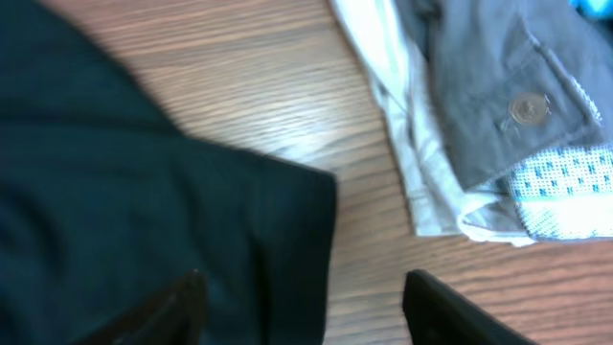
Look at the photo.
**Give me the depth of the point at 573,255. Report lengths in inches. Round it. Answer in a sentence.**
In this image, the depth of the point at 573,255 is roughly 9 inches.

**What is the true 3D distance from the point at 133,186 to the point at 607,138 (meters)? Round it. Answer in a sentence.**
As the crow flies, the point at 133,186 to the point at 607,138 is 0.28 meters.

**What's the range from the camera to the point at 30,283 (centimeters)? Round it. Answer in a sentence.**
Looking through the camera, the point at 30,283 is about 24 centimeters away.

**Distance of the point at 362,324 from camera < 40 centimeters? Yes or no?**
Yes

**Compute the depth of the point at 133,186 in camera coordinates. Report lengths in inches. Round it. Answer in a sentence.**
The depth of the point at 133,186 is 9 inches.

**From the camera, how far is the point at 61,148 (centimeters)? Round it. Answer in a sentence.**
From the viewpoint of this photo, the point at 61,148 is 24 centimeters away.

